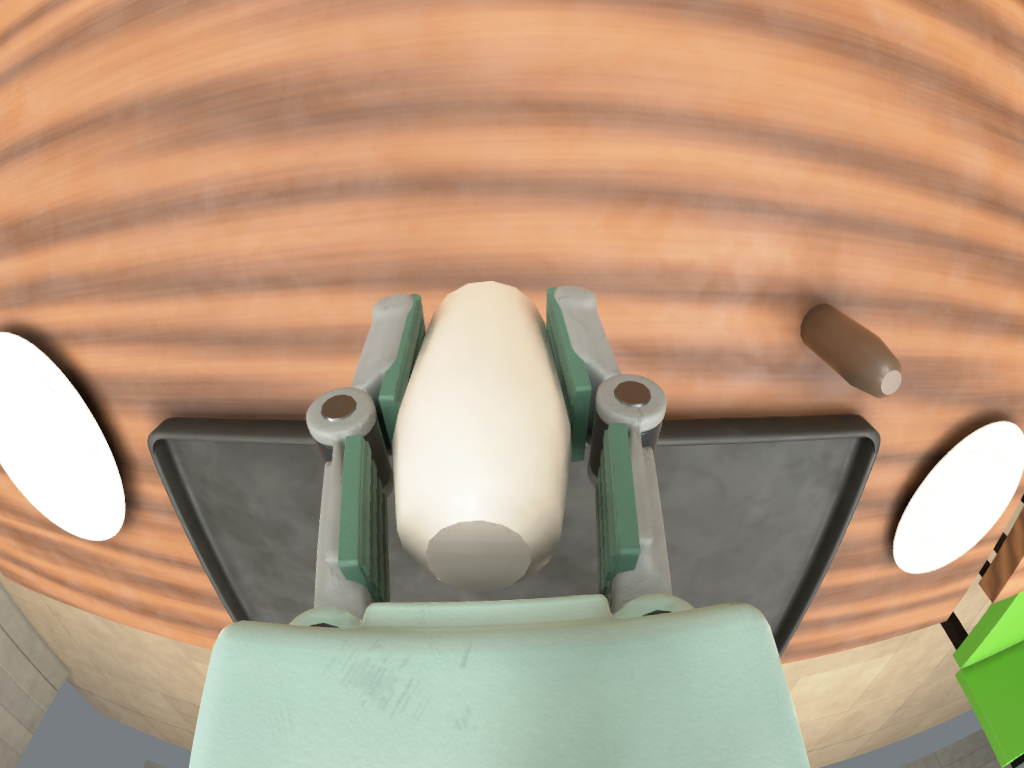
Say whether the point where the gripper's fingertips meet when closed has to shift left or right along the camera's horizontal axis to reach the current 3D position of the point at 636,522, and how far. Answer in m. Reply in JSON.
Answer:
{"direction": "right", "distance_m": 0.027}

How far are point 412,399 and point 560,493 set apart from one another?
0.033m

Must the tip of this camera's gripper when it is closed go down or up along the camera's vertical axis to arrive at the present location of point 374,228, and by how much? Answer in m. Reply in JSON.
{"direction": "up", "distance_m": 0.089}

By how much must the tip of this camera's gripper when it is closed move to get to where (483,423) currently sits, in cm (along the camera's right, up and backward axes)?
(0.2, -1.4, 5.6)

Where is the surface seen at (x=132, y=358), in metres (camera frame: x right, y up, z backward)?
(-0.319, 0.021, -0.345)

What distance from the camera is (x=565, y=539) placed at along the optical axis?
398 millimetres

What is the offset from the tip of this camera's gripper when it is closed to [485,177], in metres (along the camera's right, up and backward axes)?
(-0.009, 0.115, -0.149)

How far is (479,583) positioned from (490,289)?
3.32 inches

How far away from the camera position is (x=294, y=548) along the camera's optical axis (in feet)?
1.369

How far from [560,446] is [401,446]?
2.8 centimetres

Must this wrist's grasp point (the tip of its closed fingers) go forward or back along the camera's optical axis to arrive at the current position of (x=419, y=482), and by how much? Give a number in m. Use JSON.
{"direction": "back", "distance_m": 0.062}

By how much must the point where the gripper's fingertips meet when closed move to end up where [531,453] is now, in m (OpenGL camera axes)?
(0.010, -0.019, 0.057)

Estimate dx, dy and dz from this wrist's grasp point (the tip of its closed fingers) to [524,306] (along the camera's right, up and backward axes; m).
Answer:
(0.010, 0.013, 0.000)

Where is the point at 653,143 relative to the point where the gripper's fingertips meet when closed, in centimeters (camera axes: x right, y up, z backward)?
(9.1, 13.5, -13.6)

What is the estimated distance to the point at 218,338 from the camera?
0.336m

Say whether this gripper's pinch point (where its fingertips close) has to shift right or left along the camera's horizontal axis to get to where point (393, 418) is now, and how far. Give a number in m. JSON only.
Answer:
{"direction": "left", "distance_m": 0.019}

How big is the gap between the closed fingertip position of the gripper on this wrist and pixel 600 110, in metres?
0.207

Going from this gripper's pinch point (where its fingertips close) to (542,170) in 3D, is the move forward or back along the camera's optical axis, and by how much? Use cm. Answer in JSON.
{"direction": "forward", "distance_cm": 14.6}

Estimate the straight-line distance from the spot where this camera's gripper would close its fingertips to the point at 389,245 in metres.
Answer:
0.199

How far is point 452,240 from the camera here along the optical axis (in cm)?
30.3
